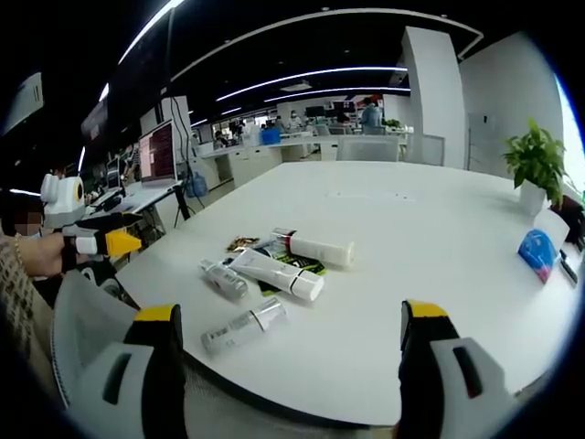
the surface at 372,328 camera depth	21 cm
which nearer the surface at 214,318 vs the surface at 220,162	the surface at 214,318
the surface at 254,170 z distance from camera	292 cm
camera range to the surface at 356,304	25 cm
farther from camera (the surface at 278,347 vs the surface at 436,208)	the surface at 436,208
